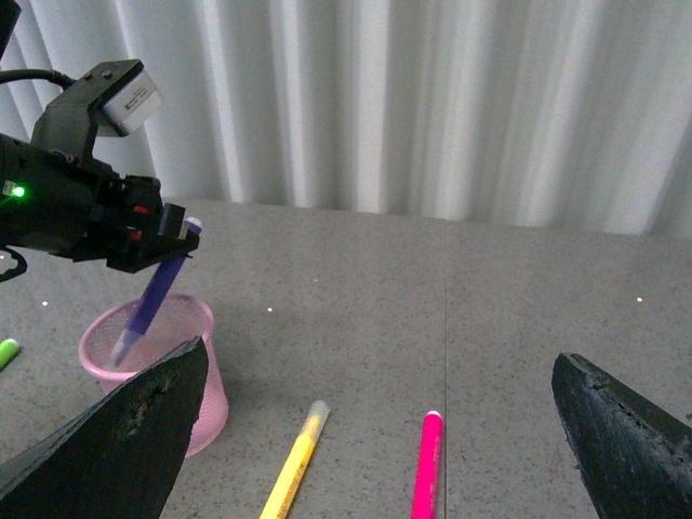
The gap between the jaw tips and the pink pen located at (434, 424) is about 0.266 metres.
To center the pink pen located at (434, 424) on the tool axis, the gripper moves 0.061 metres right and 0.208 metres down.
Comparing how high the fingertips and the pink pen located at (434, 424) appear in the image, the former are higher.
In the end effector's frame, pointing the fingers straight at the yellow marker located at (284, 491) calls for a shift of 0.050 metres left and 0.210 metres down.
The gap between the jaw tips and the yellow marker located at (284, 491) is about 0.237 metres.
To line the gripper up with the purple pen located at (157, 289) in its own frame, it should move 0.142 metres left and 0.098 metres down.
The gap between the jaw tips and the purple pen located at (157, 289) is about 0.248 metres.
